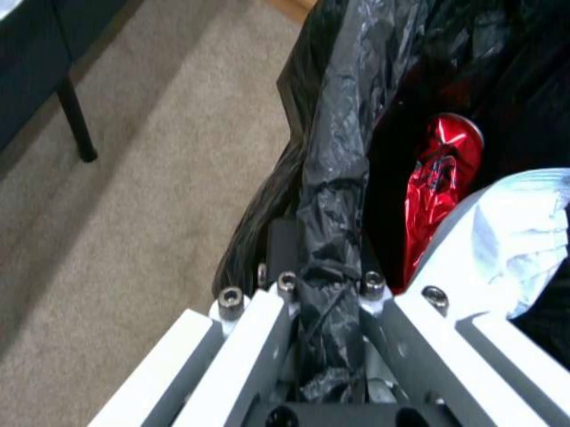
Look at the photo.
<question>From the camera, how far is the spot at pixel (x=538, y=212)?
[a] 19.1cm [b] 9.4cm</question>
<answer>a</answer>
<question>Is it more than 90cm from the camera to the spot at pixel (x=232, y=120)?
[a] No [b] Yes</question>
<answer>a</answer>
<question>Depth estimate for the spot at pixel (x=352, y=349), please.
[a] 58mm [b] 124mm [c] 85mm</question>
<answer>c</answer>
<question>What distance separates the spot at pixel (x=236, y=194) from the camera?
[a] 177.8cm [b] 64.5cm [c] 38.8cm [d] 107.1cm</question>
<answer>b</answer>
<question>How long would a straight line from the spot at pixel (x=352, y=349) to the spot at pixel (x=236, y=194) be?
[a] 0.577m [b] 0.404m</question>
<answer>a</answer>
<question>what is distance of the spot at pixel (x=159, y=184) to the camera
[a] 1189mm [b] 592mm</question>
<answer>b</answer>
